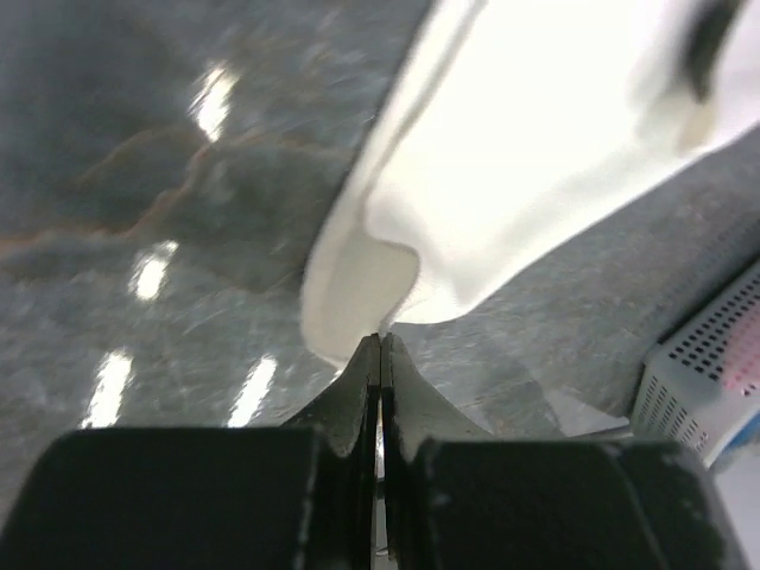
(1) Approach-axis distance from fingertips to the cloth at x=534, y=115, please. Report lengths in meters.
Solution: About 0.100m.
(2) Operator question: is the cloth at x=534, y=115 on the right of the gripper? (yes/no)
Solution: Yes.
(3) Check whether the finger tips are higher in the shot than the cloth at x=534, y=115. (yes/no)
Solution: No.
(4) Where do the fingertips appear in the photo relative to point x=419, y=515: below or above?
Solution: Above.
